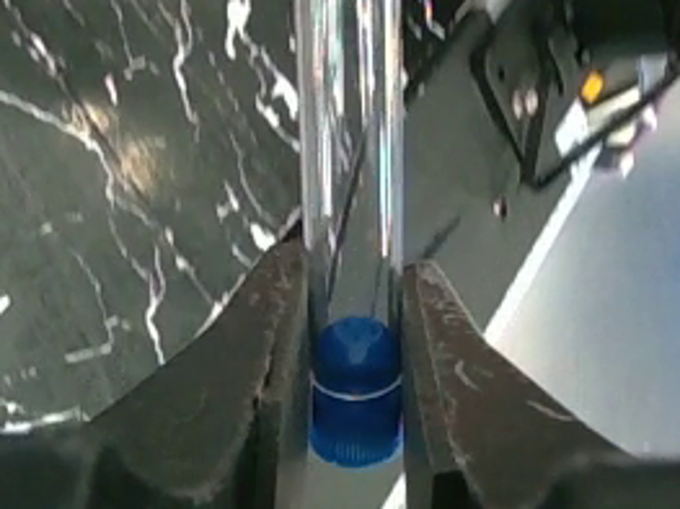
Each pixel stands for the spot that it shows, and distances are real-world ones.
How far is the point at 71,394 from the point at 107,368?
0.049 ft

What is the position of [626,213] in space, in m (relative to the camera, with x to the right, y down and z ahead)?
(0.174, -0.025, 0.606)

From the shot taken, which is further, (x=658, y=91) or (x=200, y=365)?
(x=658, y=91)

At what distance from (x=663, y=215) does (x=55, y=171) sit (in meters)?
0.438

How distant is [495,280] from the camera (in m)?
0.501

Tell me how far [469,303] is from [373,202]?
368 mm

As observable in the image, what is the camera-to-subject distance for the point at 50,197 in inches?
12.63

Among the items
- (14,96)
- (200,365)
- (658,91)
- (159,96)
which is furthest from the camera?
(658,91)

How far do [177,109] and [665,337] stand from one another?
1.358 feet

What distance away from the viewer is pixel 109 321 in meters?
0.341

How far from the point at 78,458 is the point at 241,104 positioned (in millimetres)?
342

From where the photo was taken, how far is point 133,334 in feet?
1.142

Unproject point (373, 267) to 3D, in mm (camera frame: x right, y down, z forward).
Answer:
(4, 1, 126)

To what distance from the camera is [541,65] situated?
51.1cm

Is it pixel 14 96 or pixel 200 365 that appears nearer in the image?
pixel 200 365

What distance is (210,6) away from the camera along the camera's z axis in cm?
36.1

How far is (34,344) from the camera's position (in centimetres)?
32.1

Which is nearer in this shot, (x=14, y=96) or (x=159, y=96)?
(x=14, y=96)

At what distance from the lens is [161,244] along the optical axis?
1.162 ft

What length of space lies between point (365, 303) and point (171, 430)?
1.90 inches

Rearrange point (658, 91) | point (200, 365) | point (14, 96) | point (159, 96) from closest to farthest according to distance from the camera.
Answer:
point (200, 365) → point (14, 96) → point (159, 96) → point (658, 91)

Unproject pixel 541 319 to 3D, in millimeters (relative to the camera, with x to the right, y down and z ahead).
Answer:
(107, 34, 540)

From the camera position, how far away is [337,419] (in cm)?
12.9
